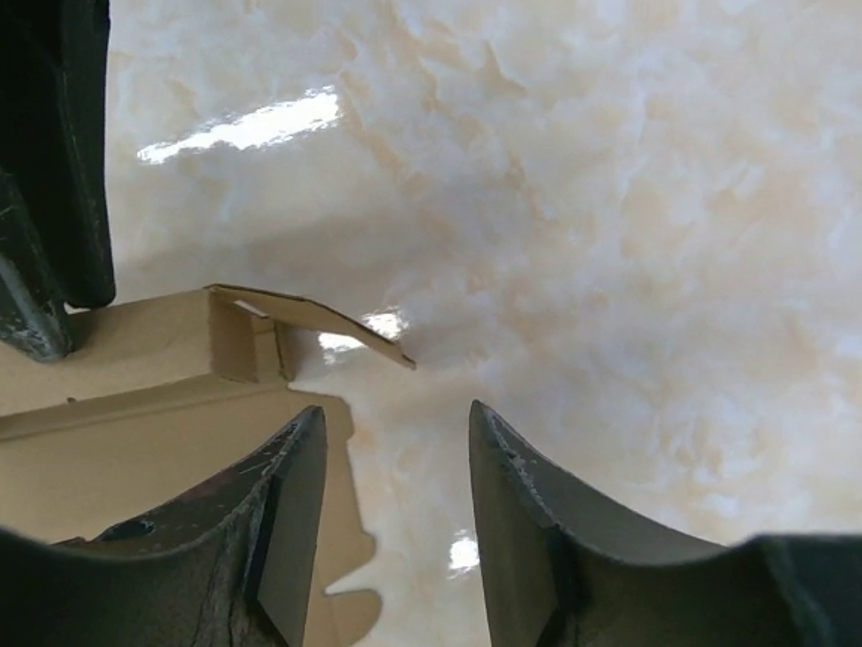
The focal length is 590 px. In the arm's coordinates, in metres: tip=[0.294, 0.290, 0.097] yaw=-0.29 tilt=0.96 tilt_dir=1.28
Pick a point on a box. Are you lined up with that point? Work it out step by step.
Box: pixel (81, 428)
Going straight down, the gripper lands at: (398, 411)
Error right in the picture ≈ -0.127 m
Error up in the picture ≈ -0.009 m
Picture right, in the arm's axes = (cos(yaw), sin(yaw)) = (cos(-0.29), sin(-0.29)) = (0.958, -0.286)
Picture up, in the arm's axes = (-sin(yaw), cos(yaw)) = (0.286, 0.958)
Move = error right × picture right + error up × picture up = -0.127 × (0.958, -0.286) + (-0.009) × (0.286, 0.958) = (-0.124, 0.028) m
New position = tip + move = (0.294, 0.290) + (-0.124, 0.028) = (0.170, 0.318) m
Distance to move = √((-0.124)² + 0.028²) = 0.127 m
Lined up (within 0.02 m)? 0.127 ≥ 0.02, so no
